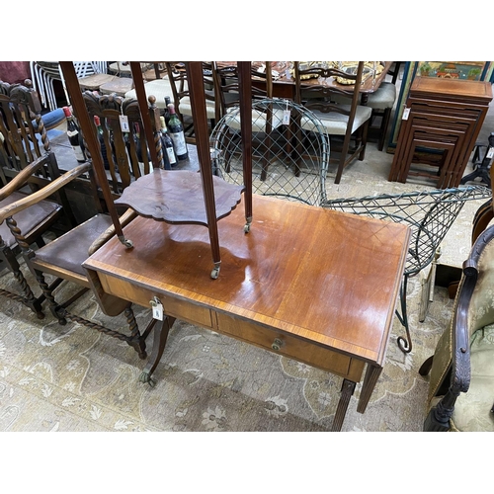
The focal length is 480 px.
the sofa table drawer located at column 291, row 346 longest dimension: 45 centimetres
